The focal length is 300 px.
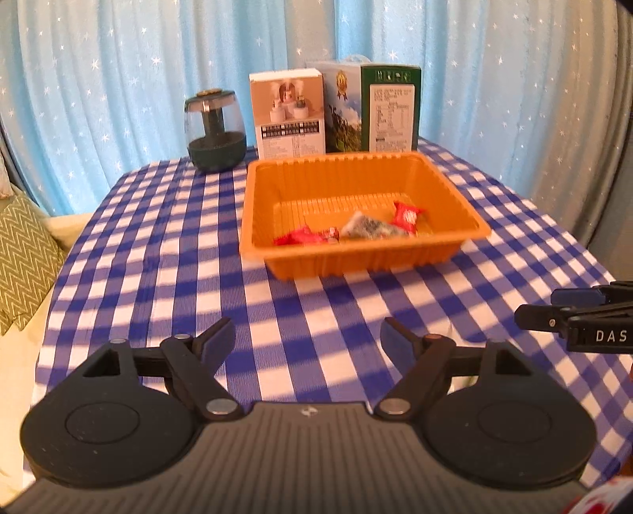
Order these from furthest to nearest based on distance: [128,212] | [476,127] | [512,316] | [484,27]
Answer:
1. [476,127]
2. [484,27]
3. [128,212]
4. [512,316]

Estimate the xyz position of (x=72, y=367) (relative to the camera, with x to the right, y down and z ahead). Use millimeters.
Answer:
(-258, 129, 226)

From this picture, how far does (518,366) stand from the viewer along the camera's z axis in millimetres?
68

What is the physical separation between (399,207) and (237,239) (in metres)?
0.221

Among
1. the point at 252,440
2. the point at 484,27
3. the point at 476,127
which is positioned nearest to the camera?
the point at 252,440

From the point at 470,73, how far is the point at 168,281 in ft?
3.027

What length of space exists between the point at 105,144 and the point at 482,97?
1.238m

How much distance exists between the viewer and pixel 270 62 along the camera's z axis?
0.732 m

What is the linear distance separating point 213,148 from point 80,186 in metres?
0.821

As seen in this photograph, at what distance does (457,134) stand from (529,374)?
934mm

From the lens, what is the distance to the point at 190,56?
25.43 inches

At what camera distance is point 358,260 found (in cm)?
30.8

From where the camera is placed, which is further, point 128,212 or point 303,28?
point 303,28

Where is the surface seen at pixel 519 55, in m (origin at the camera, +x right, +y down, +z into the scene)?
(0.652, -0.598, 0.579)

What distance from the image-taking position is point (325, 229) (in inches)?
15.45

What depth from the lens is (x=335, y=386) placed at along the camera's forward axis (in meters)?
0.230

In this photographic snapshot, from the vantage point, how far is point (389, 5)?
0.541 m

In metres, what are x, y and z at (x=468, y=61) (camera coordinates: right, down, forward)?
(0.470, -0.551, 0.639)

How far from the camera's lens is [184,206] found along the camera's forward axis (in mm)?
466

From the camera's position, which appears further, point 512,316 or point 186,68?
point 186,68

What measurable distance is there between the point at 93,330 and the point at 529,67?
1.225 metres

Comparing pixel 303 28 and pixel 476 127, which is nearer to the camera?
pixel 303 28

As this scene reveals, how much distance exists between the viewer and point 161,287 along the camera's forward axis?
32.3cm
